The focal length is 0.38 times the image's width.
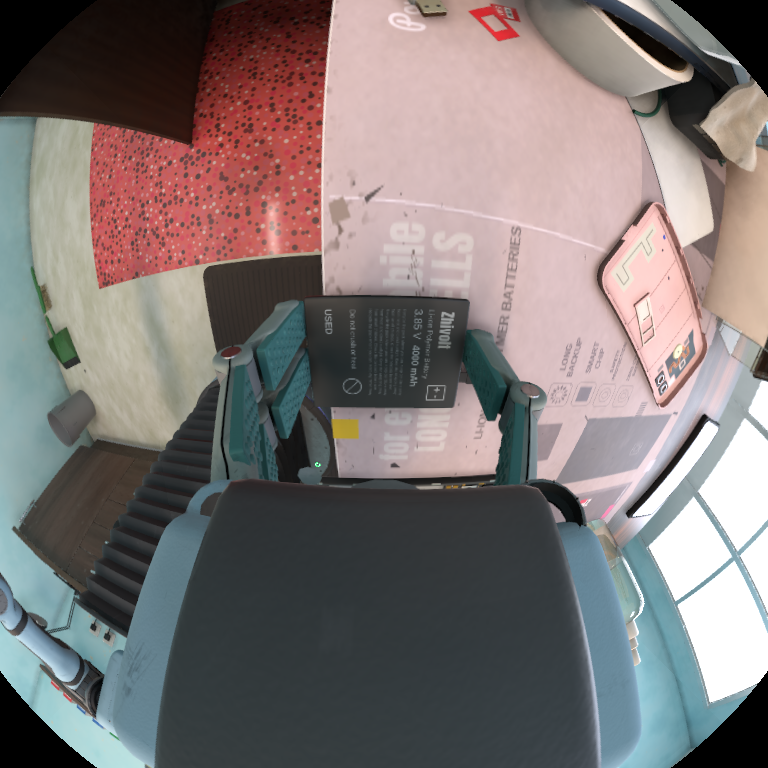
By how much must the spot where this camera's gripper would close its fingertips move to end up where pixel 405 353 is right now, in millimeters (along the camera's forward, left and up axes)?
(10, -10, 2)

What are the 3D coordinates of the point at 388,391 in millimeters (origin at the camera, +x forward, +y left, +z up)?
(153, -2, -4)

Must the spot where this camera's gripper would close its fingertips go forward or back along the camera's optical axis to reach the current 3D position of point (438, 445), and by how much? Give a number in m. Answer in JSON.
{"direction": "forward", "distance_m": 0.047}

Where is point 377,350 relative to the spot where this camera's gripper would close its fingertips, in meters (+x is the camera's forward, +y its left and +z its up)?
(0.009, 0.004, 0.003)

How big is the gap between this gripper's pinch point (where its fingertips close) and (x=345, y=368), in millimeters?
25

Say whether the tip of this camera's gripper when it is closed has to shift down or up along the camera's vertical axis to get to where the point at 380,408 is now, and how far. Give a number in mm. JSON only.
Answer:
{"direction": "down", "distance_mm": 27}

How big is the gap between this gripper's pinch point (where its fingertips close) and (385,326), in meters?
0.014

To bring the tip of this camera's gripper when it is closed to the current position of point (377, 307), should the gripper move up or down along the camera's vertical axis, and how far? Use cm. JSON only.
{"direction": "up", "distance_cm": 2.2}

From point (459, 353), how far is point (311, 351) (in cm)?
7.4

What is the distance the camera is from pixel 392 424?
169 millimetres

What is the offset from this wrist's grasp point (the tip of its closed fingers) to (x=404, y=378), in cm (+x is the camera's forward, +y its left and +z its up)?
(1.7, -1.0, -1.0)

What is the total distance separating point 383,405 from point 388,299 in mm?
58

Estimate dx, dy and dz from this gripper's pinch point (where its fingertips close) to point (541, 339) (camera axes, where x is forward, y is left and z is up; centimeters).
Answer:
(1.1, -8.6, 1.2)

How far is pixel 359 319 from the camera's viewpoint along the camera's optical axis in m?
0.133

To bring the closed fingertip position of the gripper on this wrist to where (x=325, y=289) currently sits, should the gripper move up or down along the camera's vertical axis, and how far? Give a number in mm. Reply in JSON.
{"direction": "up", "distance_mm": 31}

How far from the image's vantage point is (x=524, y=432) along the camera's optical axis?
0.080 m

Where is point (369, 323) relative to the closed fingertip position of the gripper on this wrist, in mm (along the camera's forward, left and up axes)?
(2, 8, 15)

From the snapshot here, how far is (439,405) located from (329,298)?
82 millimetres

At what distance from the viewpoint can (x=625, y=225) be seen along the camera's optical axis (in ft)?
0.346

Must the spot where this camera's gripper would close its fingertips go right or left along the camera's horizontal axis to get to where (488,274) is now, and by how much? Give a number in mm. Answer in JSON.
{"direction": "right", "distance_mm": 49}
